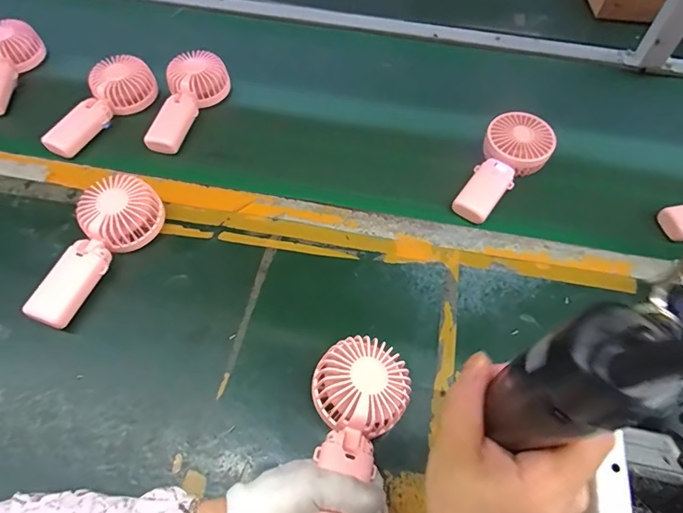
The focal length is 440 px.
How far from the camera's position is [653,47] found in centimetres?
70.6

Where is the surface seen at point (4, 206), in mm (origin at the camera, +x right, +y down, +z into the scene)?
(-413, -61, 537)

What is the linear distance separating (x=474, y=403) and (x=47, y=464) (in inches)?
15.24

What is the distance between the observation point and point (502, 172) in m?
0.57

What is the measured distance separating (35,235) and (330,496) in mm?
449

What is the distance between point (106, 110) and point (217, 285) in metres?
0.33

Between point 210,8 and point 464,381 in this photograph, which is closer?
point 464,381

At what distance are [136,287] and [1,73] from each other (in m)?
0.44

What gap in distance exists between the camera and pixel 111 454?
1.286 feet

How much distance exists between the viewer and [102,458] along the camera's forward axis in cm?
39.0

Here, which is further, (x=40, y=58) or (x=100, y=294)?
(x=40, y=58)

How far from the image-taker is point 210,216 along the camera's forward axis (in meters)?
0.54

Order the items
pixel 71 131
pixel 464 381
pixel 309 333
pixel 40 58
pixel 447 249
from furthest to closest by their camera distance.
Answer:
1. pixel 40 58
2. pixel 71 131
3. pixel 447 249
4. pixel 309 333
5. pixel 464 381

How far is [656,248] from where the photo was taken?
0.55 meters

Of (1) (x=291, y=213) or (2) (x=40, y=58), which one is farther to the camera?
(2) (x=40, y=58)

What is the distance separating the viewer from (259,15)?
2.527 ft

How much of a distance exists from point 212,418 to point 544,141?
523 millimetres

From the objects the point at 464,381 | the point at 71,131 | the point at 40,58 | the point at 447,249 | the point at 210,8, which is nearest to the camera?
the point at 464,381

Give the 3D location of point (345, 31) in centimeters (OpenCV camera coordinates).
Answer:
(0.6, -38.8, 75.8)

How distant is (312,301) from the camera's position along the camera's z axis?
1.597 feet

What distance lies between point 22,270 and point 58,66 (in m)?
0.40

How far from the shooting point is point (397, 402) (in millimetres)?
397

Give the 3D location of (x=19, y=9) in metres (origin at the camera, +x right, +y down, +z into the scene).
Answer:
(-0.569, -0.436, 0.774)
